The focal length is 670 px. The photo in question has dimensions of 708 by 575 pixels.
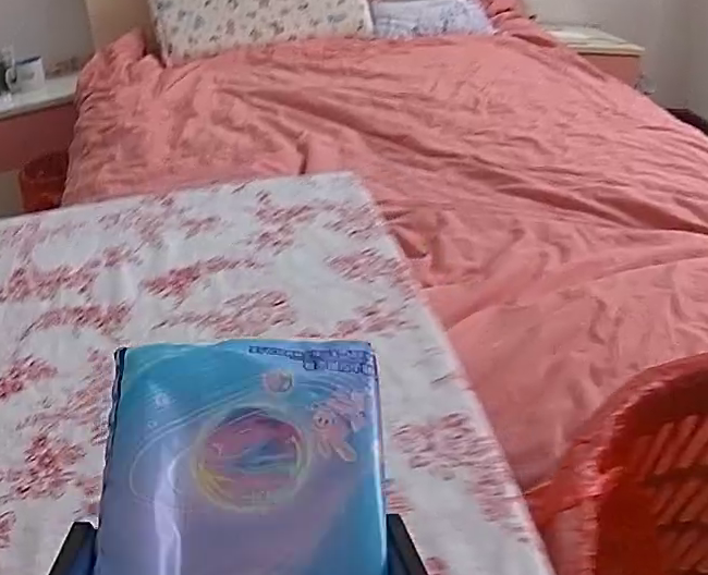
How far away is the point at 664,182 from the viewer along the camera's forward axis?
1.148 metres

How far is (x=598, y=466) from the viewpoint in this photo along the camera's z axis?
0.275 m

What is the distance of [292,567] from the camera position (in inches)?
3.75

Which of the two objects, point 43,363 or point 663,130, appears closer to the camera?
point 43,363

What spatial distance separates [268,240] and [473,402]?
0.185m

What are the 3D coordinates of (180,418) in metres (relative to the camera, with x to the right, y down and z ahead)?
(-0.029, 0.022, 0.110)

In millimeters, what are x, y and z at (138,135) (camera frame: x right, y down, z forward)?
(-432, -321, 1316)

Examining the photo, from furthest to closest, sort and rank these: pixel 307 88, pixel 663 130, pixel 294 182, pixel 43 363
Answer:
pixel 307 88
pixel 663 130
pixel 294 182
pixel 43 363

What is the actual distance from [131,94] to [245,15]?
0.527 m

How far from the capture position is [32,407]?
0.291 m

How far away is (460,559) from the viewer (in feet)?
0.741

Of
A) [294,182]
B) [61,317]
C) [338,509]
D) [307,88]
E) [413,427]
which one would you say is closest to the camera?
[338,509]

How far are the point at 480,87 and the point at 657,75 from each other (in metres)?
1.661

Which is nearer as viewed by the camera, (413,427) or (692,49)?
(413,427)

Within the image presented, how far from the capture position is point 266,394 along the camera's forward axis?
113mm

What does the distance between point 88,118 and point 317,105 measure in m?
0.543

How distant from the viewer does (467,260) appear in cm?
88.8

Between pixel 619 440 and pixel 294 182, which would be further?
pixel 294 182

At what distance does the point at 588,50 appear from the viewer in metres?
2.165

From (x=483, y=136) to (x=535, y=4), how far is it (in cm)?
147.4

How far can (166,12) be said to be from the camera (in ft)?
6.011

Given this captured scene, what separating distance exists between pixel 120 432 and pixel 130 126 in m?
1.379

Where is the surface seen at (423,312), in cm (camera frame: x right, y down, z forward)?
(3.7, 1.2, 35.7)
